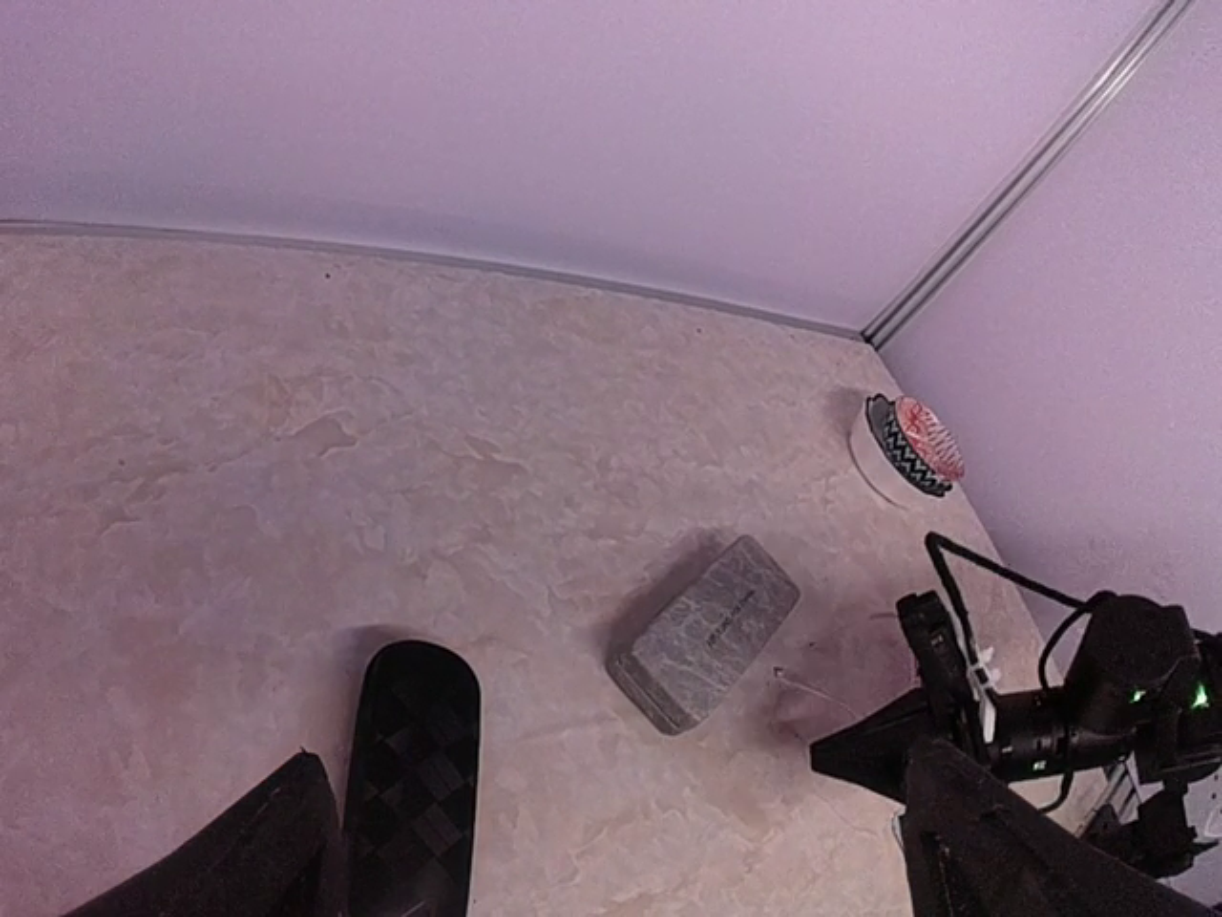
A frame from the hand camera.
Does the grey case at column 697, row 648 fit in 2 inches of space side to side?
no
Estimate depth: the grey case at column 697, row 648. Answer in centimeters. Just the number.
41.3
